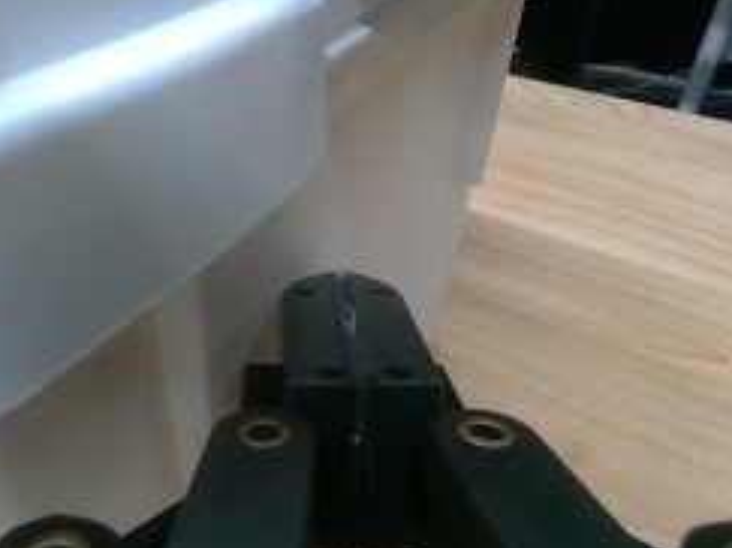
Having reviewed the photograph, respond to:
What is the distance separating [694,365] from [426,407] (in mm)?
167

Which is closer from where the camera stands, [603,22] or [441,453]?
[441,453]

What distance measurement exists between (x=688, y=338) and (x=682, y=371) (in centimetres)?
1.7

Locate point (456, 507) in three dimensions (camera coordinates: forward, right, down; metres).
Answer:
(0.066, 0.009, 0.023)

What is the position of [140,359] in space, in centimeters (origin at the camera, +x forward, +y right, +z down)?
(7.6, -2.7, 1.0)

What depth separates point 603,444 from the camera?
0.188 meters

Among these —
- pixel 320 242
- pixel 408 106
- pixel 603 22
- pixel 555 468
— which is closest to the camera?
pixel 555 468

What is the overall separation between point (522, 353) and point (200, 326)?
0.491 feet

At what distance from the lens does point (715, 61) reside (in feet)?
4.717

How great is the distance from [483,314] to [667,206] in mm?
113

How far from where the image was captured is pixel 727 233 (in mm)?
278

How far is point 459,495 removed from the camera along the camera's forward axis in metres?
0.065

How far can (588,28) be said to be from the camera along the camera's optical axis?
146.7cm

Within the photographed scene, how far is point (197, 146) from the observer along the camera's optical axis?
0.197 ft

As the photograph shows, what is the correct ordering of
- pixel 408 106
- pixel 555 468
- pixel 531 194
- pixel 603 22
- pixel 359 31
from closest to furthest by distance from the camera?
pixel 555 468 < pixel 359 31 < pixel 408 106 < pixel 531 194 < pixel 603 22

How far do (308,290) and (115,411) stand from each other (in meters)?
0.037

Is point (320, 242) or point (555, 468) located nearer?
point (555, 468)

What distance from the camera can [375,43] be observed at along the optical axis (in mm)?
93

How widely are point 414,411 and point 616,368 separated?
0.498 feet

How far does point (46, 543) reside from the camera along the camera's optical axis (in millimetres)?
54

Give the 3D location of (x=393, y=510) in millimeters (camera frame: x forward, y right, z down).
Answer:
(80, 3, 29)

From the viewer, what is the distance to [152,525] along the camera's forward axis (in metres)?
0.063

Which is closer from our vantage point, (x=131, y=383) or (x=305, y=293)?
(x=131, y=383)
